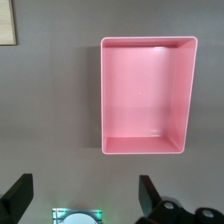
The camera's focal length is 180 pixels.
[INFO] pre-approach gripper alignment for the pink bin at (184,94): right by 0.252 m, up by 0.072 m
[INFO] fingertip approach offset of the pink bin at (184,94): 0.349 m
